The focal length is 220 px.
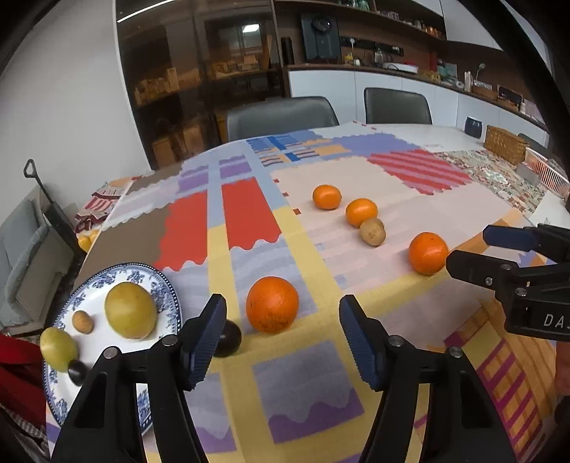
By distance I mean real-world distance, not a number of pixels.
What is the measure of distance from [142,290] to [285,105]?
26.04 inches

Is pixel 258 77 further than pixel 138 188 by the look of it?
Yes

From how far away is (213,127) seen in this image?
1.052 meters

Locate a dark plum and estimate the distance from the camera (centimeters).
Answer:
[228,338], 13.8 centimeters

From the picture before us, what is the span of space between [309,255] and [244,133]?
1.727 ft

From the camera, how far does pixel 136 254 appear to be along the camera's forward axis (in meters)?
0.250

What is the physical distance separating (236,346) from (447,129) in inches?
41.64

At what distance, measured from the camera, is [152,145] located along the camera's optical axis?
1008 millimetres

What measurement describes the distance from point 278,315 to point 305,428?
0.080 meters

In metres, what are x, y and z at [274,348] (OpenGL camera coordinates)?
(-0.006, -0.077, -0.147)

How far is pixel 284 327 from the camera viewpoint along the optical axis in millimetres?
144

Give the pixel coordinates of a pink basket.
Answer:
[547, 171]

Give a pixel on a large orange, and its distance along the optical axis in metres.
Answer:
(271, 305), 0.138 metres

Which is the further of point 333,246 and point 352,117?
point 352,117

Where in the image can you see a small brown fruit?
[83, 321]

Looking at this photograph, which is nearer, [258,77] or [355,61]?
[258,77]

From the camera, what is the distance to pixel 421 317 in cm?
14.4

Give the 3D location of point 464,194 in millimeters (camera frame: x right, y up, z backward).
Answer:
(303, 79, -265)

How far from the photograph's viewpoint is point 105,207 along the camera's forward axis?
0.965m

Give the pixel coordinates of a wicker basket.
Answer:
(506,144)

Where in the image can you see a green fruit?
(59, 349)

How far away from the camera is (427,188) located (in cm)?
28.7

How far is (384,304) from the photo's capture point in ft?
0.527
